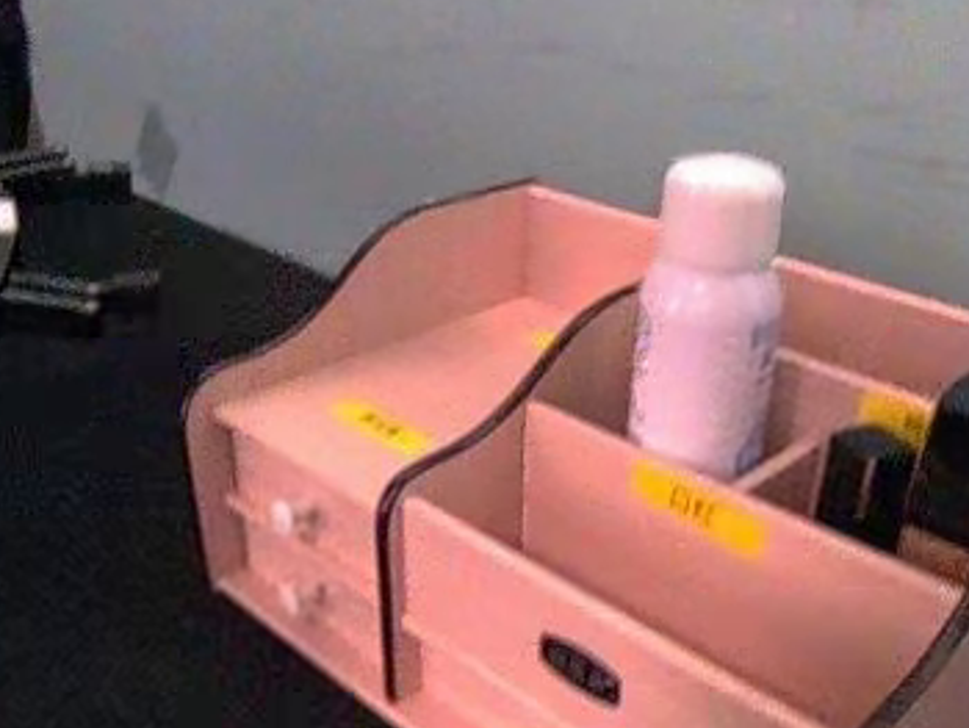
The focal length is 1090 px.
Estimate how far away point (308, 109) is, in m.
0.756
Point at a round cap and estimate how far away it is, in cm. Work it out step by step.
Pixel: (726, 195)
Endpoints: (662, 204), (780, 218)
Span in the image = sqrt((780 - 662)^2 + (218 - 204)^2) = 119 px
Actual span: about 3.4 cm
Distance = focal length * actual span / span in the image = 1090 * 3.4 / 119 = 31.1 cm
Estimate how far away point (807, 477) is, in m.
0.367
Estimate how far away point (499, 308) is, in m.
0.517
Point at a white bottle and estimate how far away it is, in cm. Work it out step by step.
Pixel: (712, 297)
Endpoints: (695, 470), (724, 153)
Span in the image = sqrt((724 - 695)^2 + (470 - 153)^2) = 318 px
Actual span: about 9.7 cm
Distance = focal length * actual span / span in the image = 1090 * 9.7 / 318 = 33.2 cm
